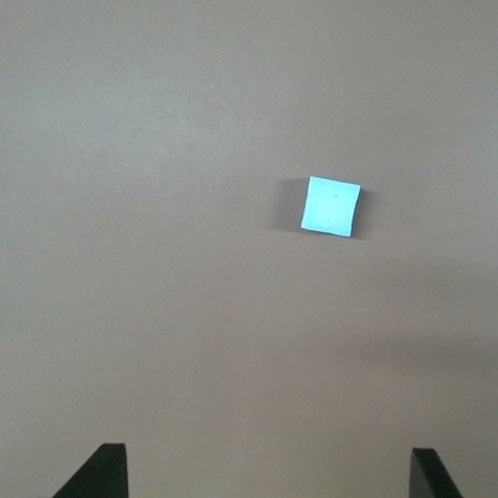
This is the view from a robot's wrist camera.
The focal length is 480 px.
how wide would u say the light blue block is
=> 57 millimeters
